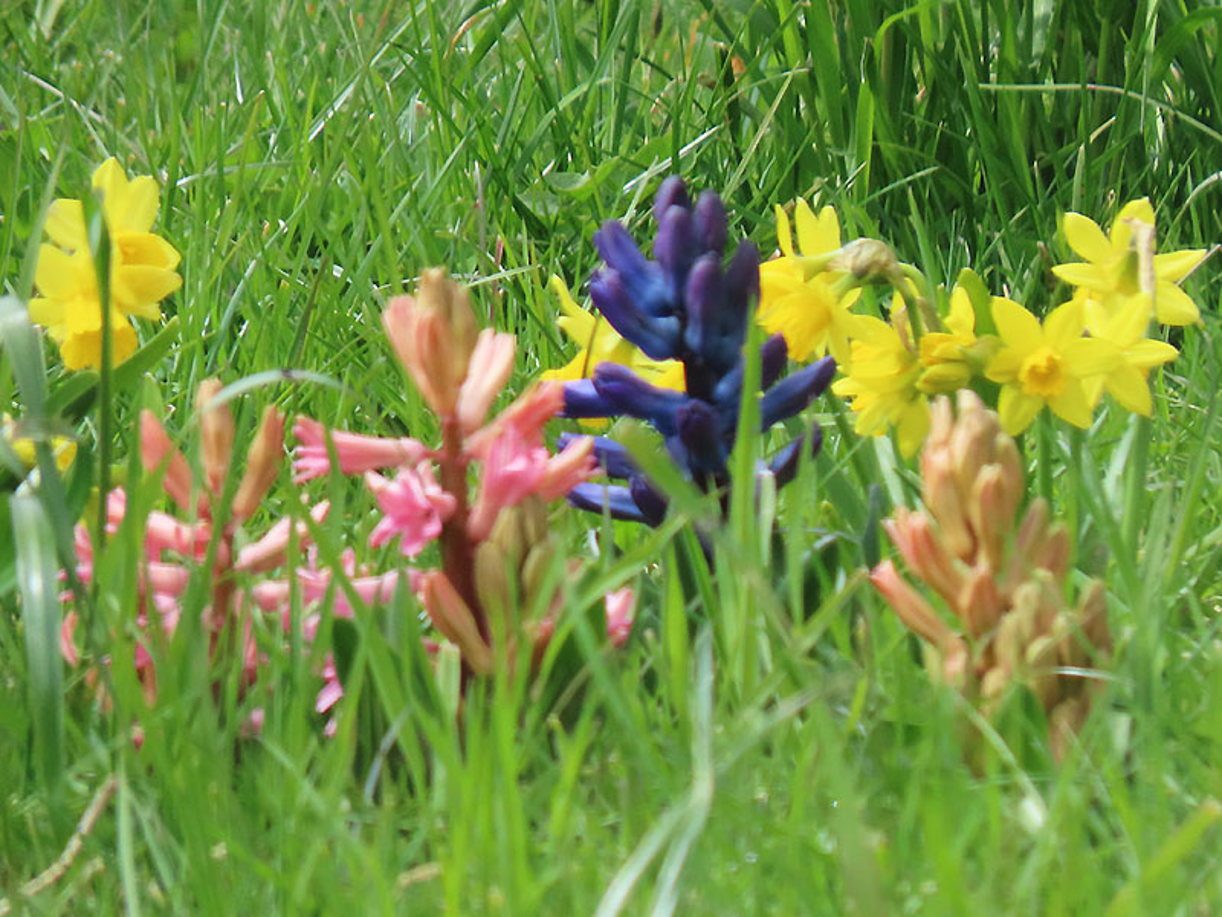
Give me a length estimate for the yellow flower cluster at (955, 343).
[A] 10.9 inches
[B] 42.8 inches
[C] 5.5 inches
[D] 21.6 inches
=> C
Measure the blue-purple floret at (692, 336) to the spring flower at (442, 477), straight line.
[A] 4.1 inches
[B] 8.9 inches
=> A
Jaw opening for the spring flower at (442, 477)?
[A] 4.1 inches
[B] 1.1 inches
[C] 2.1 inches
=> A
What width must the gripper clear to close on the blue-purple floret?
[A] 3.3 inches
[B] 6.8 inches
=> A
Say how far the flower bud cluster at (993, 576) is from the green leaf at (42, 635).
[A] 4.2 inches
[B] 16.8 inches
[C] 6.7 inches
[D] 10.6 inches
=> D
